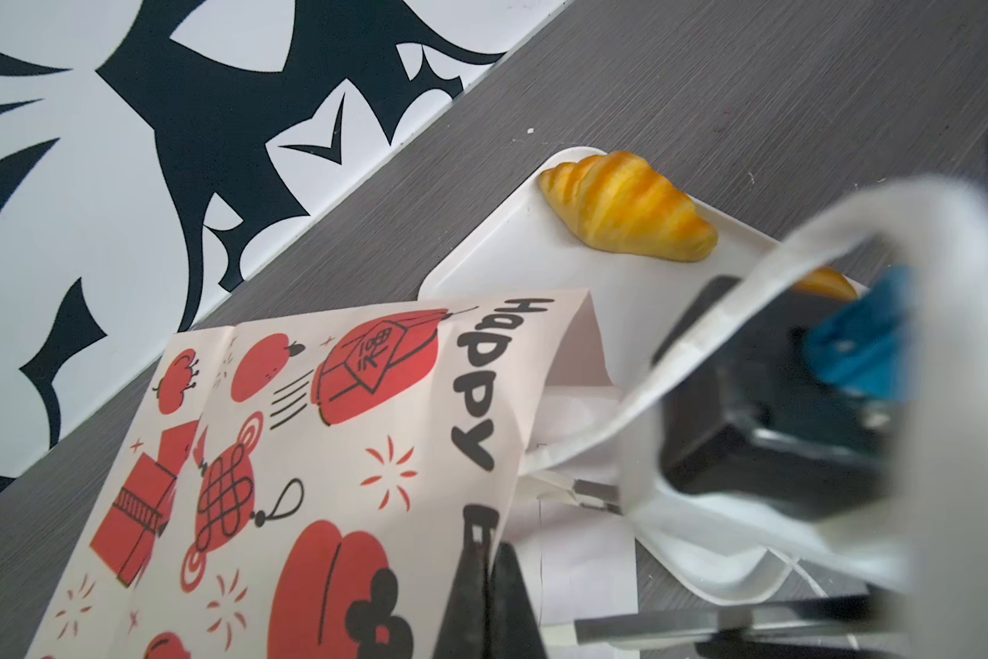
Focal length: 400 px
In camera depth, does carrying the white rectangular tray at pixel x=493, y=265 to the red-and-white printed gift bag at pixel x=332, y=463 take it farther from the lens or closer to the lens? Closer.
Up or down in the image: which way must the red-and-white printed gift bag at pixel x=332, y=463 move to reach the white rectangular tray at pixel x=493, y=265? Up.
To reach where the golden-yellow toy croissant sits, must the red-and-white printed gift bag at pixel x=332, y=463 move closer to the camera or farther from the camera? Farther.
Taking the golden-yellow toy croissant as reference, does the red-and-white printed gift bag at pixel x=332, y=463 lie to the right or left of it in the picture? Left.
